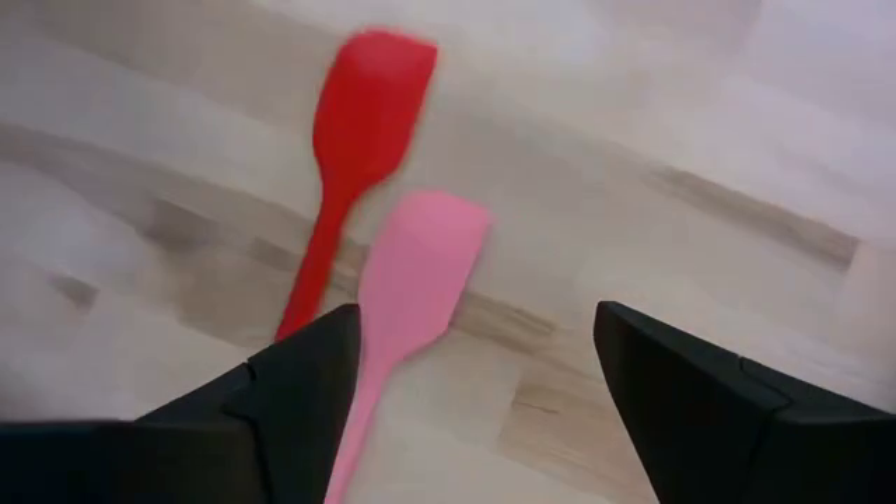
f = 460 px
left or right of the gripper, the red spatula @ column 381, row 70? left
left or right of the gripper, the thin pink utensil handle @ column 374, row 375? left
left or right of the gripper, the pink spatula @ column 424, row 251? left
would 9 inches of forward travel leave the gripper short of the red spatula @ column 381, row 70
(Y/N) N
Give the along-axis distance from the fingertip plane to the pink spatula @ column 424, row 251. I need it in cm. 7.2
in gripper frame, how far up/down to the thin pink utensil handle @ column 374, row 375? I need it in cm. 5.4 down
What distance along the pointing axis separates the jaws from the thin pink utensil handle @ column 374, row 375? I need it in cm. 5.4
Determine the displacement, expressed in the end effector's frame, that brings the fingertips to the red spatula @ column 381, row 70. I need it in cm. 3.6 left, 5.8 up, 9.8 forward
